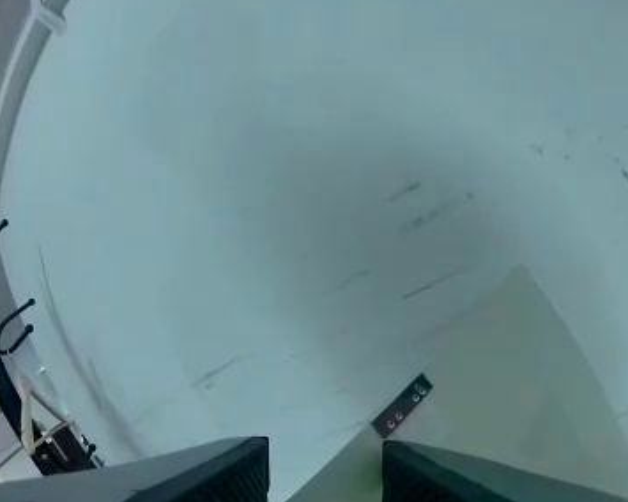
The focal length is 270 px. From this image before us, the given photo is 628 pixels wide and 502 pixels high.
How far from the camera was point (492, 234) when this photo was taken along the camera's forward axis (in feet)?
0.739

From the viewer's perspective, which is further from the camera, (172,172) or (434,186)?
(172,172)

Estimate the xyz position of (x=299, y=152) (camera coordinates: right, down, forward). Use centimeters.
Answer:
(-1.5, -10.7, 29.2)

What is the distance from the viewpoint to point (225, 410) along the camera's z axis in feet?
1.218

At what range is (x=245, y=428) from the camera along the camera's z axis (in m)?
0.358

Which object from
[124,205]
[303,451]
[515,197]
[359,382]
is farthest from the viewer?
[124,205]

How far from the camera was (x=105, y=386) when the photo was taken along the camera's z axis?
54.5cm

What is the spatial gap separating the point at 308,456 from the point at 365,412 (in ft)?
0.440

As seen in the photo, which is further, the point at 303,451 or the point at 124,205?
the point at 124,205

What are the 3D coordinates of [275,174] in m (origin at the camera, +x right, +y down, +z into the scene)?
(-0.044, -0.087, 0.305)

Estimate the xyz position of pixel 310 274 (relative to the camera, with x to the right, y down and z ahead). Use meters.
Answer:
(-0.004, 0.026, 0.296)

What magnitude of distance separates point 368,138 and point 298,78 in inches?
4.33

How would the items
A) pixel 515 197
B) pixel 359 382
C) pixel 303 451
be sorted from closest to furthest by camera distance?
pixel 515 197 < pixel 359 382 < pixel 303 451

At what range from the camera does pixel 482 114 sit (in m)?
0.223

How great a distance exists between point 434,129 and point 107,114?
542 mm

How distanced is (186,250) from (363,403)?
1.035ft

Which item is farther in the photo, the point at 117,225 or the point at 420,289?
the point at 117,225

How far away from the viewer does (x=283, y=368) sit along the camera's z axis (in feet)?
1.046

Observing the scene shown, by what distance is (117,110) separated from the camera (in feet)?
1.341

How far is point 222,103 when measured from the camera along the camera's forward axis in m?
0.326

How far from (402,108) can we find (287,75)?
0.445ft

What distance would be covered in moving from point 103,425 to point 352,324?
36.07 inches

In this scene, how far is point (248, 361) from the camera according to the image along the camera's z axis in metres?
0.339
